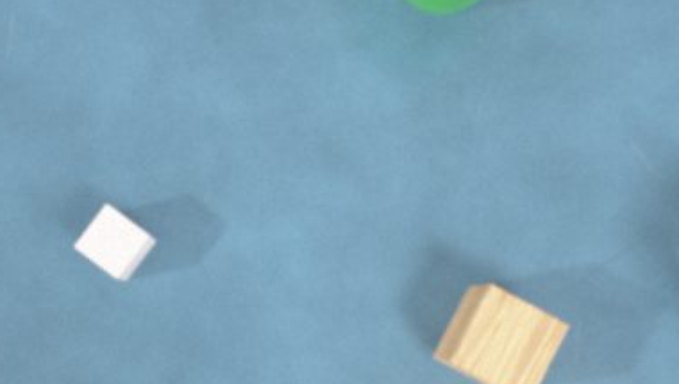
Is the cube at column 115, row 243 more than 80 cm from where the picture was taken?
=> no
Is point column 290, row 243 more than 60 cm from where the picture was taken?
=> no
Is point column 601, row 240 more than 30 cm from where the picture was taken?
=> yes
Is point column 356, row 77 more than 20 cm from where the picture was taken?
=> yes
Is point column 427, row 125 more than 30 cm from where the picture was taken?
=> yes
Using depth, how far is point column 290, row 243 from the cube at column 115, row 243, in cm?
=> 9.2 cm
